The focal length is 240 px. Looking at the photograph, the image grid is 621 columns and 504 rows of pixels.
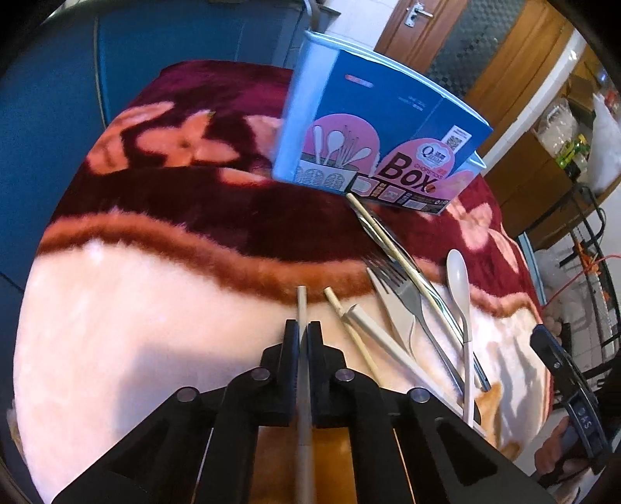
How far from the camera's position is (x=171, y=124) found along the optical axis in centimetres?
17.8

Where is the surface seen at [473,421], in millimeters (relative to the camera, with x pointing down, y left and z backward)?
(115, -124, -115)

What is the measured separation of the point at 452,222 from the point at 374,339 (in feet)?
0.58

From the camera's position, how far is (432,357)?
5.54 inches

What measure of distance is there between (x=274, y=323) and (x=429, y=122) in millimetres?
154

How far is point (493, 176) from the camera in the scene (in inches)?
36.90

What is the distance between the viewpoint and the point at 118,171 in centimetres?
13.9

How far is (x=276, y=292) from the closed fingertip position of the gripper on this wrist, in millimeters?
25

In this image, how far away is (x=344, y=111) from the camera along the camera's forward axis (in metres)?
0.12

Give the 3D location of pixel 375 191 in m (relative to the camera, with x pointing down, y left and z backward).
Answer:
(-0.060, -0.057, -0.183)

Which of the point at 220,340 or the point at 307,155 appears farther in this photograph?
the point at 307,155

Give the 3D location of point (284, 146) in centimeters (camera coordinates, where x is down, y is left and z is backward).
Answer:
(-8.6, 1.5, -15.8)

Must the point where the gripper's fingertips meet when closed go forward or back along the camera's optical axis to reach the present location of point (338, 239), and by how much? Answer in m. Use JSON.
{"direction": "forward", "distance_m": 0.032}

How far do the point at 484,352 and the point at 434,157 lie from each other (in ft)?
0.55

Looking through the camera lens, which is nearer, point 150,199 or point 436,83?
point 150,199

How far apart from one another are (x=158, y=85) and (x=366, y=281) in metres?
0.35

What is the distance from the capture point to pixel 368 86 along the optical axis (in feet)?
0.34

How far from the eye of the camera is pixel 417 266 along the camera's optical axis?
0.17 meters

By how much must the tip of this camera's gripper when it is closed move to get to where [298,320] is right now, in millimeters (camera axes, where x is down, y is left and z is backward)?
(-6, 3, 7)

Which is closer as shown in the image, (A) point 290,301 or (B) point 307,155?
(A) point 290,301

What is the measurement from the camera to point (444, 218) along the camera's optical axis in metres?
0.22

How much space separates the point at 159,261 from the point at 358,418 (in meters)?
0.12

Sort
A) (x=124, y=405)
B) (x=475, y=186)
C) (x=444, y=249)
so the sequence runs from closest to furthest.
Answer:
(x=124, y=405) < (x=444, y=249) < (x=475, y=186)

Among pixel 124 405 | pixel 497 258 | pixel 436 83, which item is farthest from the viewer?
pixel 436 83

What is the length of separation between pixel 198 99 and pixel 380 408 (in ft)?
1.03

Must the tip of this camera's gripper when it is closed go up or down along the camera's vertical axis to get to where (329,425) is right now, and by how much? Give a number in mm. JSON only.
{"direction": "down", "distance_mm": 17}

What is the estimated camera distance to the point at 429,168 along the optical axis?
0.15 meters
